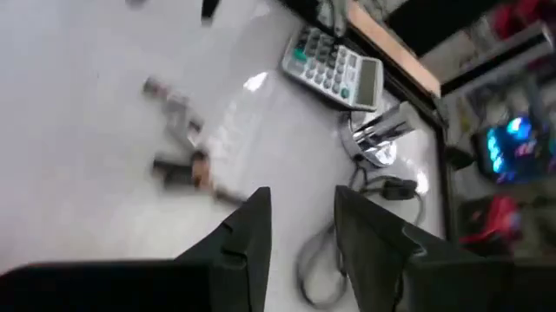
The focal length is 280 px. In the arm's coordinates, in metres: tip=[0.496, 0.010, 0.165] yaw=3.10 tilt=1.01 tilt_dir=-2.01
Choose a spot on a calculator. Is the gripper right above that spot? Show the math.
Calculator: pixel (342, 74)
Where the gripper would land: (186, 265)
Offset right in the image ≈ 0.169 m
Offset up in the image ≈ 0.271 m
Image right, in the arm's axes = (cos(yaw), sin(yaw)) = (cos(3.10), sin(3.10)) = (-0.999, 0.042)
Image up, in the arm's axes = (-sin(yaw), cos(yaw)) = (-0.042, -0.999)
Move = offset right × image right + offset up × image up = 0.169 × (-0.999, 0.042) + 0.271 × (-0.042, -0.999) = (-0.180, -0.264) m
New position = tip + move = (0.496, 0.010) + (-0.180, -0.264) = (0.316, -0.254) m
Distance to move = √((-0.180)² + (-0.264)²) = 0.320 m
Lined up (within 0.02 m)? 0.320 ≥ 0.02, so no
